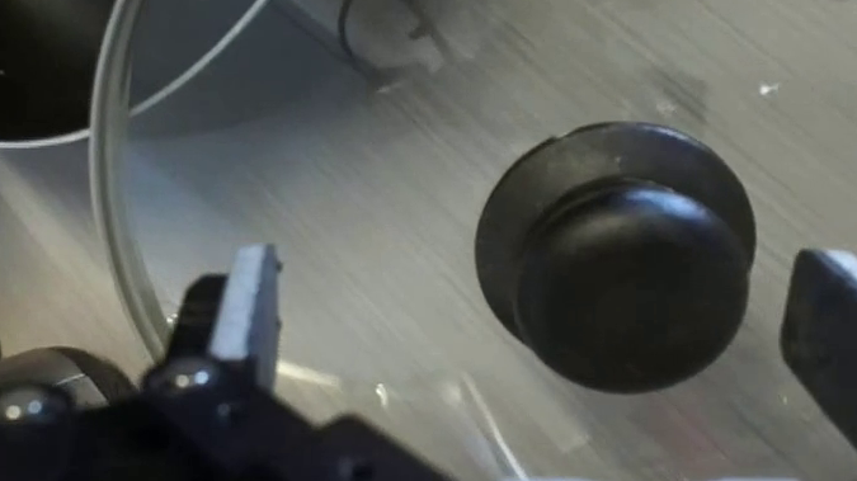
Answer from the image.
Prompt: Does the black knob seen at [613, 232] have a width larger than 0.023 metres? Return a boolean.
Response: True

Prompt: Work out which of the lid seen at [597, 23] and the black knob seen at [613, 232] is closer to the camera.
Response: That's the black knob.

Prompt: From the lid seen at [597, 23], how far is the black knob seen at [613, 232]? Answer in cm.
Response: Just about 13.7 centimetres.

